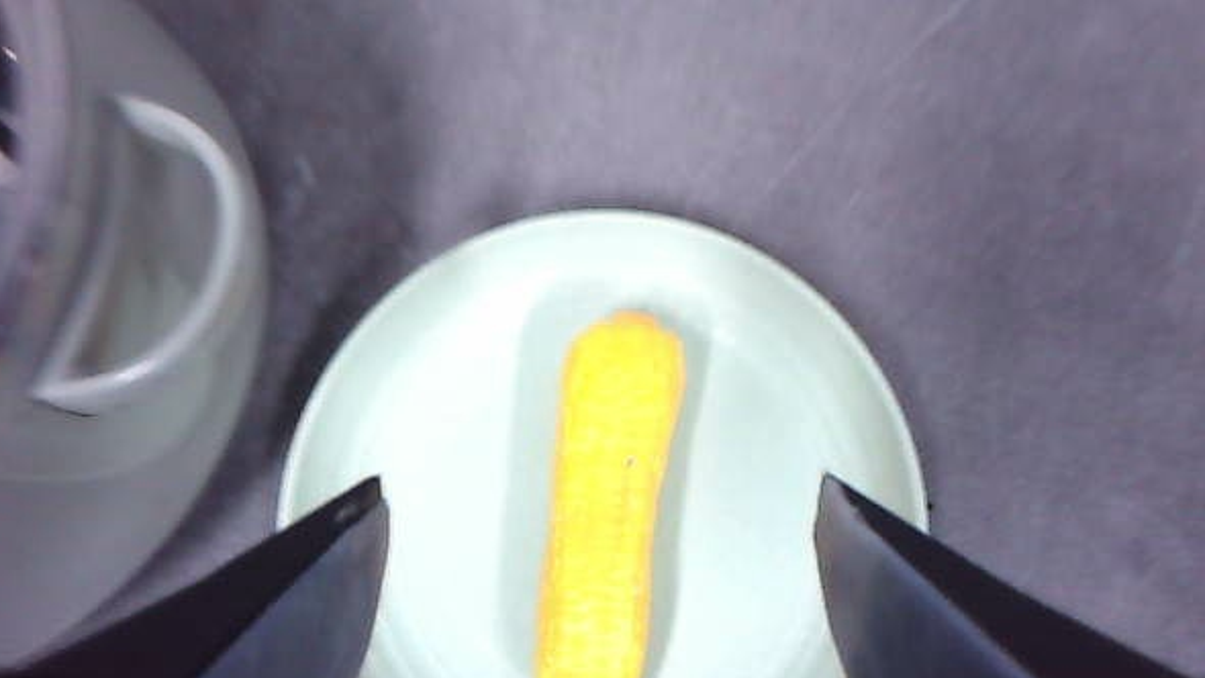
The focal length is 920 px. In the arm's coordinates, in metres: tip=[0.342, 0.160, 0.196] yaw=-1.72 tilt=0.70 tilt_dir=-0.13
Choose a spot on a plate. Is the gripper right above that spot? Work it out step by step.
Plate: pixel (436, 397)
Spot straight below the gripper: (603, 567)
Offset right in the picture ≈ -0.058 m
Offset up in the picture ≈ 0.058 m
Picture right, in the arm's axes = (cos(yaw), sin(yaw)) = (cos(-1.72), sin(-1.72)) = (-0.149, -0.989)
Picture up, in the arm's axes = (-sin(yaw), cos(yaw)) = (0.989, -0.149)
Move = offset right * picture right + offset up * picture up = -0.058 * (-0.149, -0.989) + 0.058 * (0.989, -0.149) = (0.066, 0.049) m
Goal = tip + move = (0.342, 0.160) + (0.066, 0.049) = (0.408, 0.209) m
Length of the move = sqrt(0.066^2 + 0.049^2) = 0.082 m
Lined up (within 0.02 m)? 0.082 >= 0.02, so no
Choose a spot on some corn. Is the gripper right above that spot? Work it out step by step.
Corn: pixel (621, 384)
Spot straight below the gripper: (603, 567)
Offset right in the picture ≈ 0.005 m
Offset up in the picture ≈ 0.053 m
Picture right, in the arm's axes = (cos(yaw), sin(yaw)) = (cos(-1.72), sin(-1.72)) = (-0.149, -0.989)
Picture up, in the arm's axes = (-sin(yaw), cos(yaw)) = (0.989, -0.149)
Move = offset right * picture right + offset up * picture up = 0.005 * (-0.149, -0.989) + 0.053 * (0.989, -0.149) = (0.052, -0.013) m
Goal = tip + move = (0.342, 0.160) + (0.052, -0.013) = (0.394, 0.147) m
Length of the move = sqrt(0.052^2 + (-0.013)^2) = 0.054 m
Lined up (within 0.02 m)? 0.054 >= 0.02, so no
